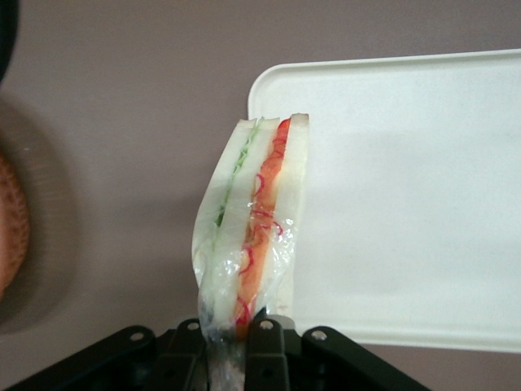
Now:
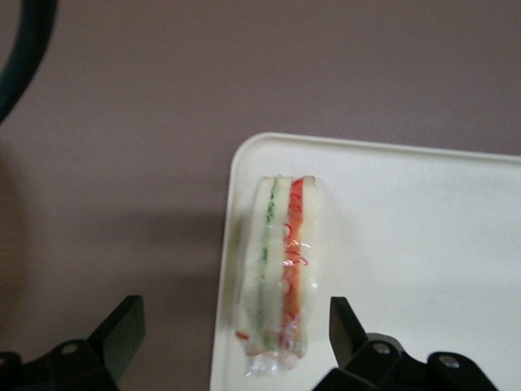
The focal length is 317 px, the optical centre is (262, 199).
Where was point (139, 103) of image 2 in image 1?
[154, 56]
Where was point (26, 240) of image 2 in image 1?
[75, 200]
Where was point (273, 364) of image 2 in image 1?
moved
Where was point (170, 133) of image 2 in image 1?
[187, 81]
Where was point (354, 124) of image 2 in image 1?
[362, 42]
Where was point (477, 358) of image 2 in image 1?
[503, 255]
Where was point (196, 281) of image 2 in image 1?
hidden
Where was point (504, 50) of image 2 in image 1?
out of view
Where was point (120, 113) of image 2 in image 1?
[138, 69]
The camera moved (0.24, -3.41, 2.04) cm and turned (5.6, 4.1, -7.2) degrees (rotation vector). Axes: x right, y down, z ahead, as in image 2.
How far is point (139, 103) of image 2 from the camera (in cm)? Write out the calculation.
Match in image 1: (154, 56)
Lens distortion: small
Corrected for the turn = (154, 56) rotated by (-5.6, -4.1, 7.2) degrees = (150, 75)
Shift in y = 75 - 103 = -28 px
Pixels from centre = 75 - 199 = -124 px
Depth = (focal length * move down - pixels from centre * move ahead) / shift = (317 * (-3.41) - (-124) * 2.04) / (-28) = (-1080.97 - (-252.96)) / (-28) = -828.01 / (-28) = 29.6 cm
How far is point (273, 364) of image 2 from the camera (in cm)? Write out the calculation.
Match in image 1: it moved, so can't triangulate
Depth ~ 21.7 cm
